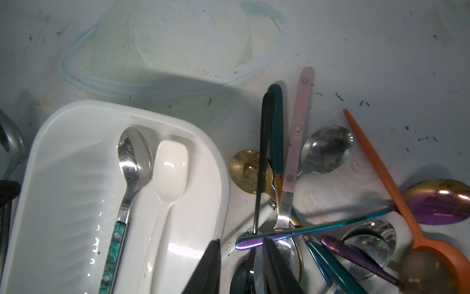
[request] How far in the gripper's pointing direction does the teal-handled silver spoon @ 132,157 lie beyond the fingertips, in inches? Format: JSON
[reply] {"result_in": 3.1}
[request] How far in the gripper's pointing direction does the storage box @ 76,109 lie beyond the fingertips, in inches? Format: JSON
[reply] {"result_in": 2.8}
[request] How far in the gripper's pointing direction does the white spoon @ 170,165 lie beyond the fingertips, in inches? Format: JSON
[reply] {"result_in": 3.3}
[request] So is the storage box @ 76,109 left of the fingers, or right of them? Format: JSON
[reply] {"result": "left"}
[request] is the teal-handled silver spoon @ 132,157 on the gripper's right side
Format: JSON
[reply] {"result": false}
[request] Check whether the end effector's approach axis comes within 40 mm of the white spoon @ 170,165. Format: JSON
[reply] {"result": false}
